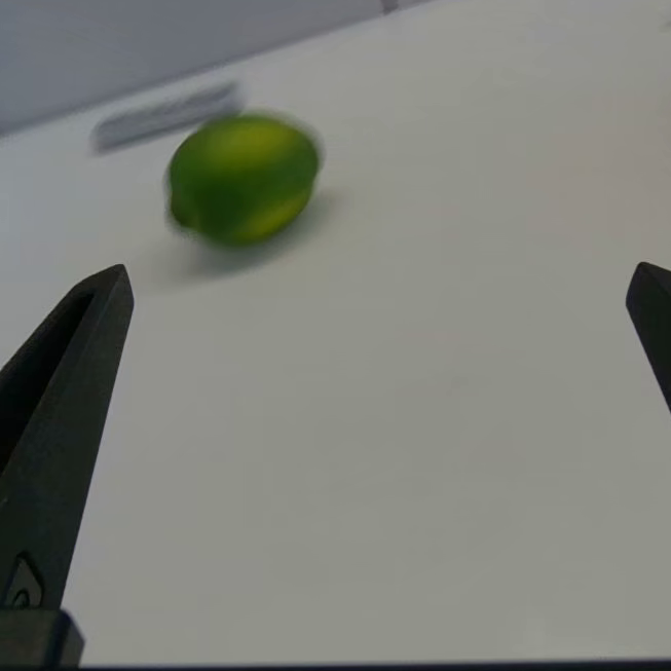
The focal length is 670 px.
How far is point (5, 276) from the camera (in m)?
0.425
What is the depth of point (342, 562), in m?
0.212
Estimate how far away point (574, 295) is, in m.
0.274
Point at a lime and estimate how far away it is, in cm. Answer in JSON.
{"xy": [244, 165], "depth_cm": 33.3}
